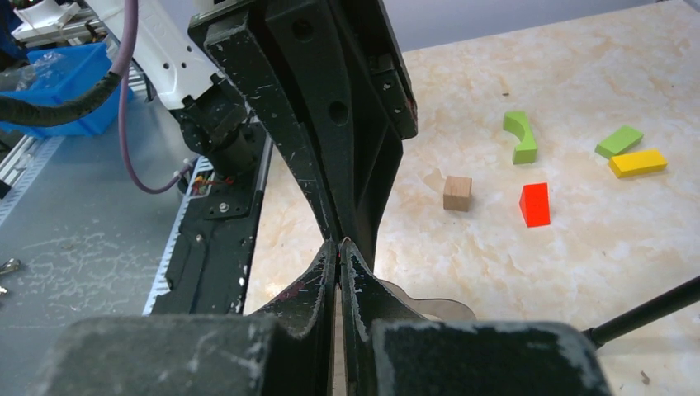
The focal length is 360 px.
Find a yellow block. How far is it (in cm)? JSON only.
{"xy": [633, 164], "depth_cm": 41.1}
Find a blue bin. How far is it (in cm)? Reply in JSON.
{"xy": [59, 87], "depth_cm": 62.4}
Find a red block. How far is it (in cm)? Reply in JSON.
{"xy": [536, 197], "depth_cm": 39.7}
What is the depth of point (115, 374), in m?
0.03
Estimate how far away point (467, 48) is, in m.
0.64
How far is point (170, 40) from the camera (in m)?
0.40
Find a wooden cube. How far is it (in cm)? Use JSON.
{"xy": [458, 185], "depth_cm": 42.3}
